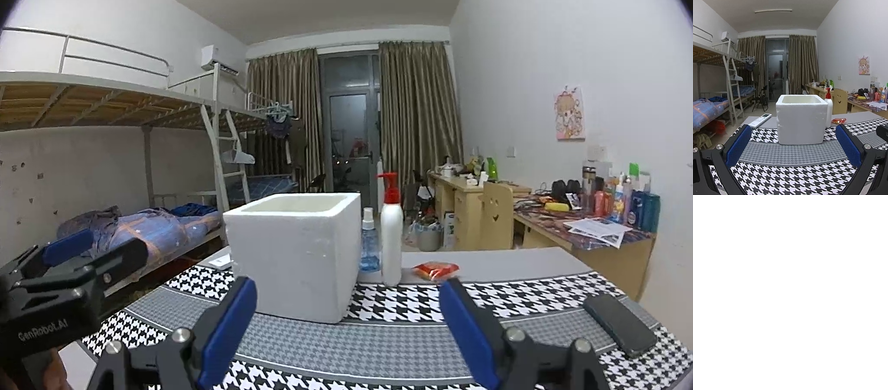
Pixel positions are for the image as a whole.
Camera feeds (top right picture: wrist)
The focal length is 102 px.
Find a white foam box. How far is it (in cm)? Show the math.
Position in the image: (800, 120)
Endpoints: (776, 119), (826, 119)
Apparent size = 826 − 776 = 50 px
Actual size ≈ 16.8 cm
Depth = focal length × actual size ÷ apparent size = 102 × 16.8 ÷ 50 = 34.3 cm
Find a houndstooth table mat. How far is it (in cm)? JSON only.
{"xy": [792, 175], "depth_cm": 20.6}
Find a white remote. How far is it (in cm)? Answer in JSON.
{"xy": [761, 120], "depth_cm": 51.6}
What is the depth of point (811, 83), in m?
3.25
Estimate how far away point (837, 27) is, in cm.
201.9
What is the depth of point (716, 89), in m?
2.41
